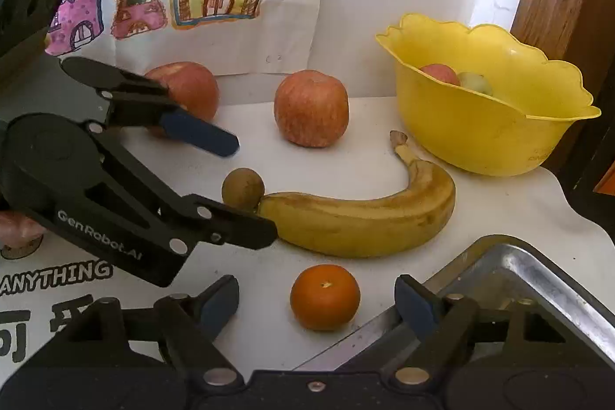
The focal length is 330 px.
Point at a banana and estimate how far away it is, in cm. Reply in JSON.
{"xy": [404, 220], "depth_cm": 18.0}
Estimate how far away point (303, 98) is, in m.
0.241
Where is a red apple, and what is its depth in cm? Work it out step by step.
Location: (311, 105)
Edges: (274, 108), (348, 108)
Size in pixels = 348 - 274 = 74 px
Actual size: about 5.9 cm
Depth = focal length * actual size / size in pixels = 330 * 5.9 / 74 = 26.3 cm
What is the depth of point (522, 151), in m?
0.222
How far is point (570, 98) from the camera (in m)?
0.233
